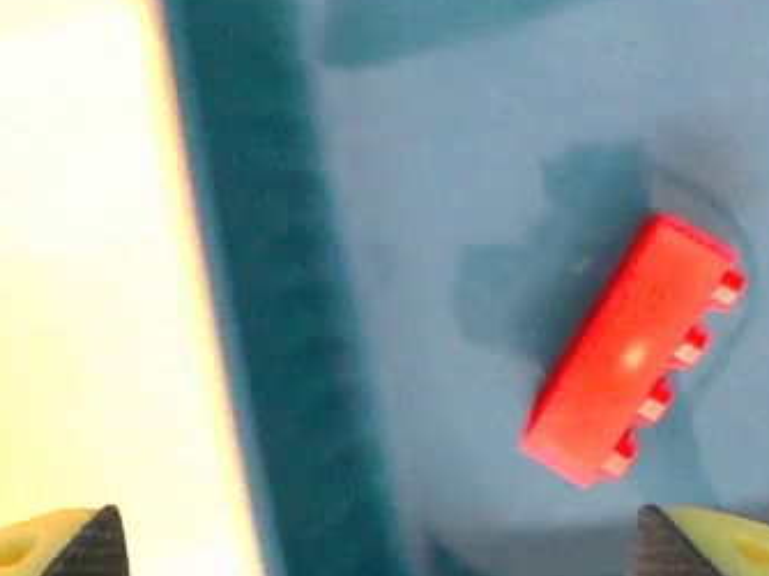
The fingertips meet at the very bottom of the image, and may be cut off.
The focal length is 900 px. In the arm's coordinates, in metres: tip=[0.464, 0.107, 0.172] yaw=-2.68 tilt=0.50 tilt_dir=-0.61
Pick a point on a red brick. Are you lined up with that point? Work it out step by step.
Red brick: pixel (634, 349)
Where the gripper would land: (526, 326)
Error right in the picture ≈ 0.028 m
Error up in the picture ≈ 0.001 m
Picture right, in the arm's axes = (cos(yaw), sin(yaw)) = (cos(-2.68), sin(-2.68)) = (-0.895, -0.445)
Picture up, in the arm's axes = (-sin(yaw), cos(yaw)) = (0.445, -0.895)
Move = error right * picture right + error up * picture up = 0.028 * (-0.895, -0.445) + 0.001 * (0.445, -0.895) = (-0.025, -0.013) m
New position = tip + move = (0.464, 0.107) + (-0.025, -0.013) = (0.439, 0.094) m
Length of the move = sqrt((-0.025)^2 + (-0.013)^2) = 0.028 m
Lined up (within 0.02 m)? 0.028 >= 0.02, so no
